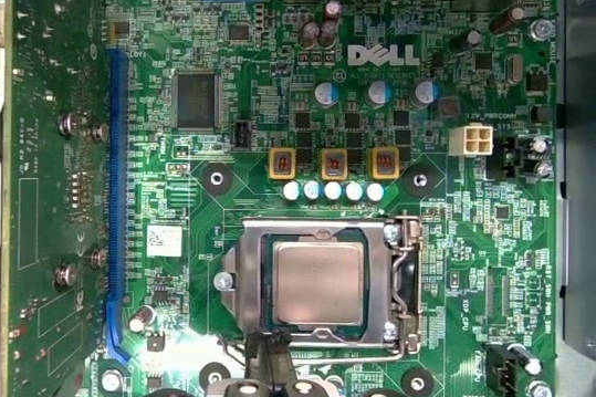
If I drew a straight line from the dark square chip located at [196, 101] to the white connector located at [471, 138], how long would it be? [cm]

approx. 9.8 centimeters

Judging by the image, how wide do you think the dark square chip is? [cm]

approx. 1.5 centimeters

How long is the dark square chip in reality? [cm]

approx. 2.1 centimeters

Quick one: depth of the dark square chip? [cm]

approx. 16.3 centimeters

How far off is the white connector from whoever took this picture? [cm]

approx. 15.1 centimeters

